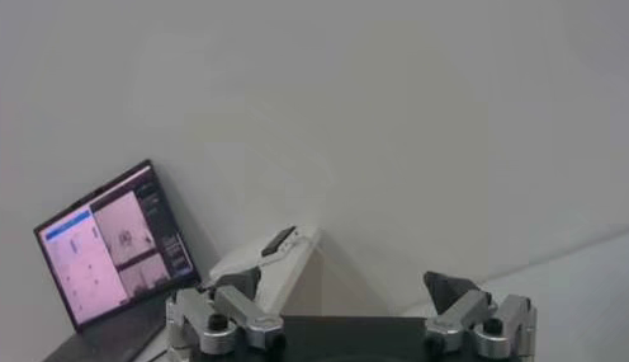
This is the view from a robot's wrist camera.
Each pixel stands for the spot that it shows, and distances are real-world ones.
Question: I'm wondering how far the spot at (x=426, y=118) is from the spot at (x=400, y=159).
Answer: Looks like 3.0 inches.

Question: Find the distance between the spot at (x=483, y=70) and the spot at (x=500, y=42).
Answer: About 1.7 inches, straight-line.

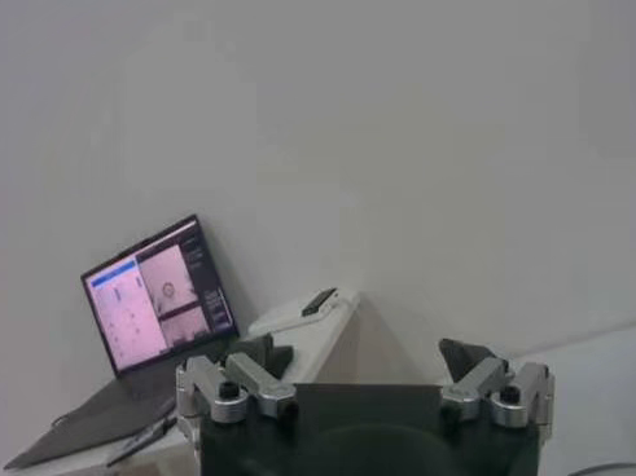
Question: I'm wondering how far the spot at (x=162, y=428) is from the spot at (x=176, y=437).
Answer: Looks like 1.9 inches.

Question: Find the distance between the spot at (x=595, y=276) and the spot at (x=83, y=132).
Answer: About 39.8 inches, straight-line.

